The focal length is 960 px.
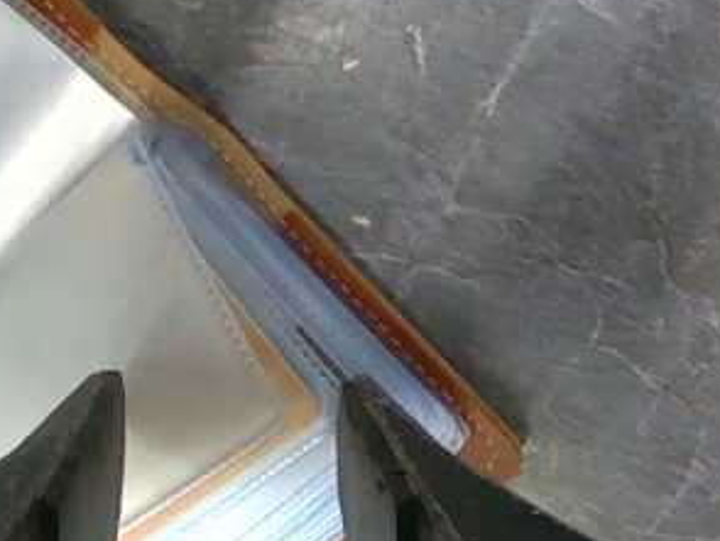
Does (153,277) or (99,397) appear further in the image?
(153,277)

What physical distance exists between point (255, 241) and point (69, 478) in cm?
6.6

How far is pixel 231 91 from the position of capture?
16.2 cm

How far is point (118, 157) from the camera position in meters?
0.154

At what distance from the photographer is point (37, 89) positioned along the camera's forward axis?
16.1cm

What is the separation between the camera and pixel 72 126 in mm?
161

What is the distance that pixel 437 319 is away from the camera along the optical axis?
16.4cm

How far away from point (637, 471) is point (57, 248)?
104 mm

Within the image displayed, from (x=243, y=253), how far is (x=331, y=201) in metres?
0.020

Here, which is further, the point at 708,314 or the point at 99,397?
the point at 708,314

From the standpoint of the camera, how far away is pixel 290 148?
162 mm

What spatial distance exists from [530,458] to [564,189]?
0.047 metres

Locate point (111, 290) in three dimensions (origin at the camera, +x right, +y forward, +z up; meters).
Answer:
(-0.041, 0.153, -0.003)

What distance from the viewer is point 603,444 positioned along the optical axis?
0.164 m

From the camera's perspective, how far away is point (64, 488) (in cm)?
9.5

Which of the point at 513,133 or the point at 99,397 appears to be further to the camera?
the point at 513,133

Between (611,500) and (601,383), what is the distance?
0.070ft

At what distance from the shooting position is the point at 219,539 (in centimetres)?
16.3

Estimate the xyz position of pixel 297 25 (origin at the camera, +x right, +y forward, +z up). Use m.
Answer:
(-0.010, 0.156, 0.040)

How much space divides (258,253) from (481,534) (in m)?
0.077

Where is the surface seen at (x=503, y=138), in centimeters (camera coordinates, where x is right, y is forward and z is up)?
(2.2, 15.4, 2.1)
